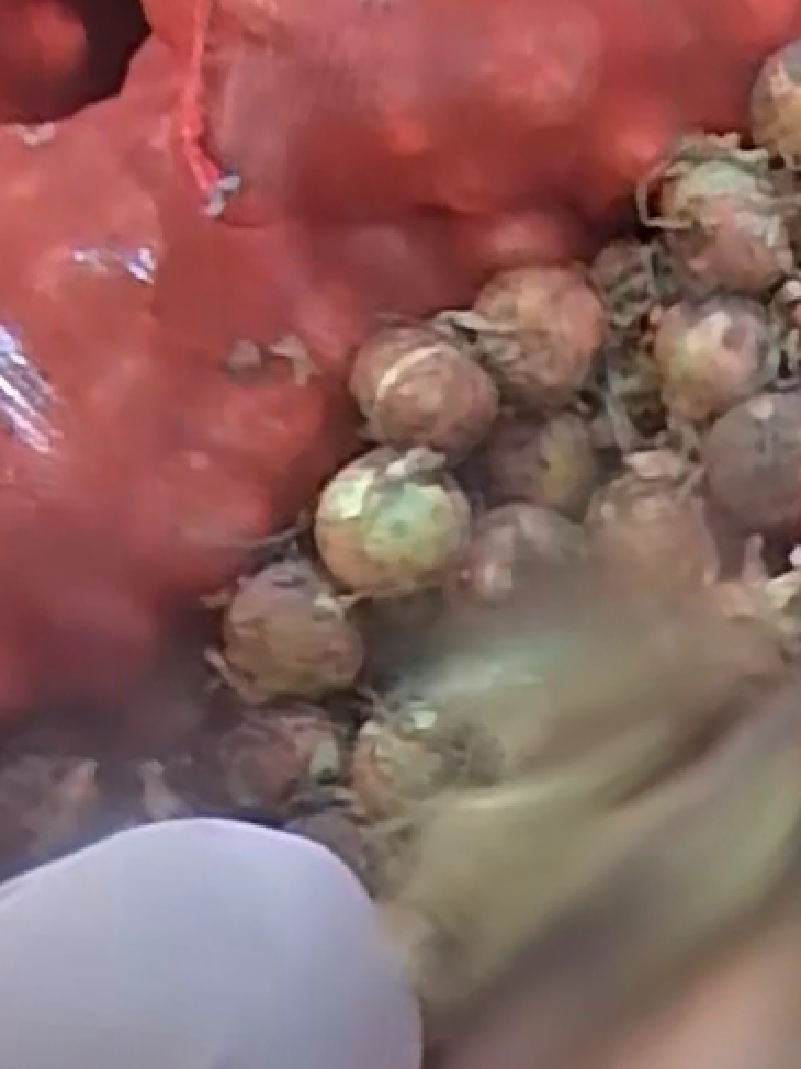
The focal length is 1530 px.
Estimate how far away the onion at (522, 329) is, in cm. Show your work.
Edge pixels: (492, 278), (584, 387)
Physical size ~ 9.0 cm
Apparent size = sqrt((584 - 492)**2 + (387 - 278)**2) = 143 px
Distance from the camera = focal length * physical size / apparent size = 1530 * 9.0 / 143 = 96.3 cm
